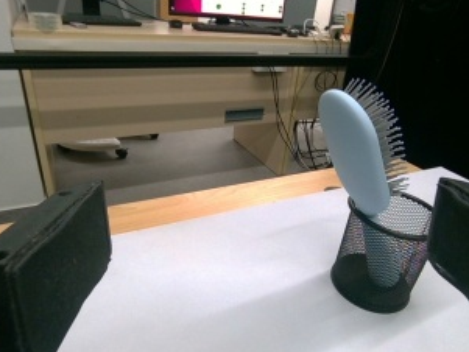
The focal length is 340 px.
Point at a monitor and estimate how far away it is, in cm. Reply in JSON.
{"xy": [226, 3], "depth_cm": 166.5}
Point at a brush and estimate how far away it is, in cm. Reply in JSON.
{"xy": [357, 112], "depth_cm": 24.2}
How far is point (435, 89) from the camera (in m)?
1.391
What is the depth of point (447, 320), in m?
0.336
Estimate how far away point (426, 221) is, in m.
0.339
